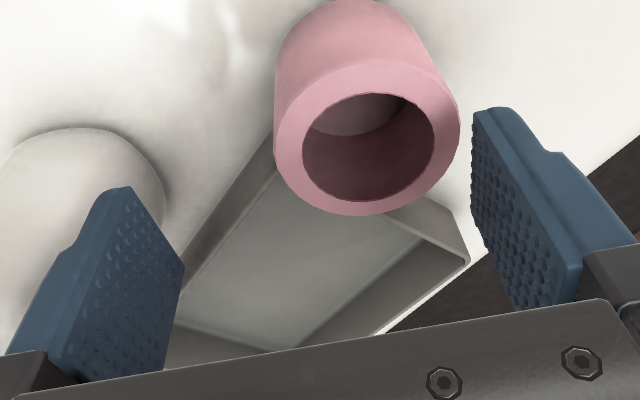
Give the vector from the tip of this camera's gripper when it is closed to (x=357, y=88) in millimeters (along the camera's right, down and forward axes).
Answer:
(13, -31, -8)

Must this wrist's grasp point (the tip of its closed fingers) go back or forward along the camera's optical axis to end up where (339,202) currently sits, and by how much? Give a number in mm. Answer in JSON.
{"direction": "forward", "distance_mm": 21}

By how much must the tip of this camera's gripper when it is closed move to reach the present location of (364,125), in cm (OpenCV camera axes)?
(2.3, -3.2, 6.2)

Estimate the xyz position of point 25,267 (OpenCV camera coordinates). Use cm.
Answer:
(-8.7, 2.0, 13.0)

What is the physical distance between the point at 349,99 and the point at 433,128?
58 millimetres

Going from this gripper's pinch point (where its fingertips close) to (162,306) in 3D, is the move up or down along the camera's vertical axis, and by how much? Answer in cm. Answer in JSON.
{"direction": "down", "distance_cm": 3.1}

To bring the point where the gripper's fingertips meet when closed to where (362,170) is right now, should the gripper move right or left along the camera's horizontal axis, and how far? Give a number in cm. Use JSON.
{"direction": "right", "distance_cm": 2.0}

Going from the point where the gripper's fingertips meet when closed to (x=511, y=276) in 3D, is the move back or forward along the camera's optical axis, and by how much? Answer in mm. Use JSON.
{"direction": "back", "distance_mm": 24}

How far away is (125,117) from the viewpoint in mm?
186

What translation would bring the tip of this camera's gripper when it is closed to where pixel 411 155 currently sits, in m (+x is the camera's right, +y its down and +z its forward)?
(0.038, -0.017, 0.036)

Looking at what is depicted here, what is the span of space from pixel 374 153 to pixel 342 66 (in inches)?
2.59

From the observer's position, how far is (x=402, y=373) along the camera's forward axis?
6.1 centimetres

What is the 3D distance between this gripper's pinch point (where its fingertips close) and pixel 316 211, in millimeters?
95

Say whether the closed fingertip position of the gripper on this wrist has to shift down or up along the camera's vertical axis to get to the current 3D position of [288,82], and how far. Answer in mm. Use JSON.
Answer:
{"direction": "up", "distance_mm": 36}

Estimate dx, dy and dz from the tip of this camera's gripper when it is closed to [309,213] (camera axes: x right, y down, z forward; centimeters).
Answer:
(-0.2, 0.7, 9.5)

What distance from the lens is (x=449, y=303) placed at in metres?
1.801

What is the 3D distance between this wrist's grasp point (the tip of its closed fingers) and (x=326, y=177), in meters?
0.039

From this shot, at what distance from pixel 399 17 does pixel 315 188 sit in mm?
68

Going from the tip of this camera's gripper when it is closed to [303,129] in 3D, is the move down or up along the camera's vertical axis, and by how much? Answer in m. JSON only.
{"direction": "up", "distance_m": 0.021}

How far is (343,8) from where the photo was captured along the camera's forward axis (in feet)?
0.492
